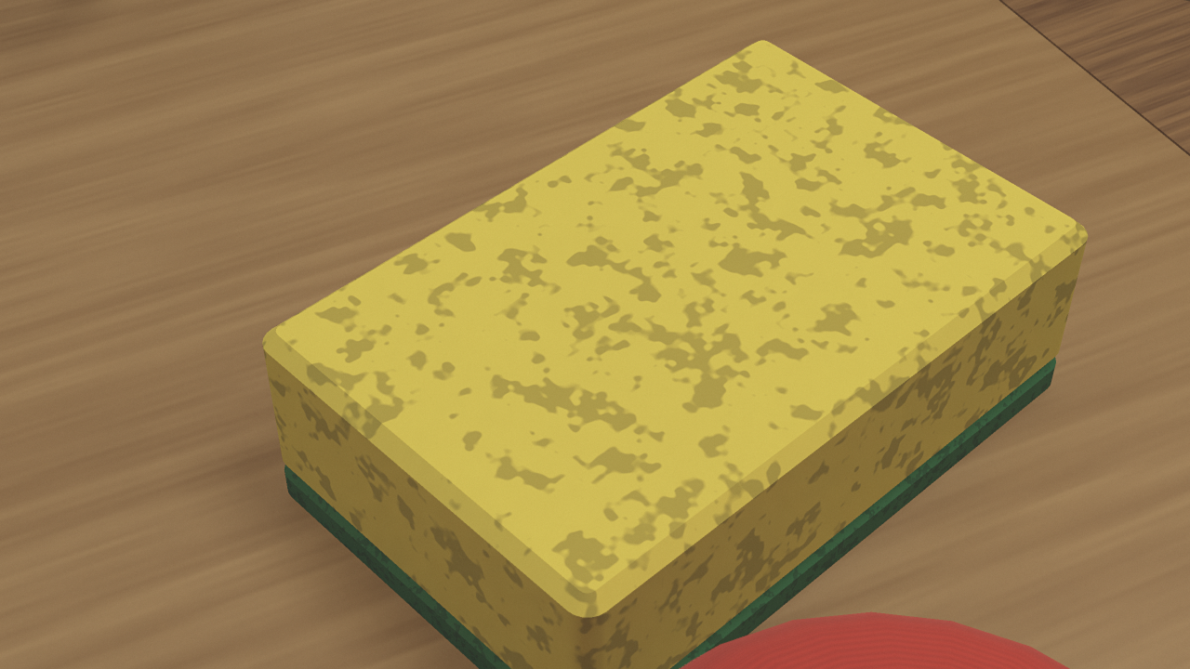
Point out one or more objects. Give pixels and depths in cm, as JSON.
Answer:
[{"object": "sponge", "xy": [671, 370], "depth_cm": 24.3}]

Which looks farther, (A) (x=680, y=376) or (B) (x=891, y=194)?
(B) (x=891, y=194)

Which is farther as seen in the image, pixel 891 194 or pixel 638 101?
pixel 638 101

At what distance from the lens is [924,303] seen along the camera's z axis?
0.253 m

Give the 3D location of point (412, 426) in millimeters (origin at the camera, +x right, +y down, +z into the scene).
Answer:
(-23, 12, 236)

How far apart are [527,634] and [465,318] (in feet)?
0.147

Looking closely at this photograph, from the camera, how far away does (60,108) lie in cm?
33.6

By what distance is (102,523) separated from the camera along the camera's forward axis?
26.7 centimetres

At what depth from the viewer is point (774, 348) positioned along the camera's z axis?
0.808ft

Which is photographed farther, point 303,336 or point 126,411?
point 126,411

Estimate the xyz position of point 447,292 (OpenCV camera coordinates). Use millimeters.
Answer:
(-20, -6, 254)

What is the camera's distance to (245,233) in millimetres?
312

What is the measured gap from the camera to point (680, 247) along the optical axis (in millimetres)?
260

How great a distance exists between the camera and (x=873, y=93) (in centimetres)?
33.9

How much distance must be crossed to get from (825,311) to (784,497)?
2.9 cm

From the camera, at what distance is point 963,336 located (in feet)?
0.823

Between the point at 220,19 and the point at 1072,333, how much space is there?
0.170 metres

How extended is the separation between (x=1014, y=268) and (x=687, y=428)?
0.055 meters
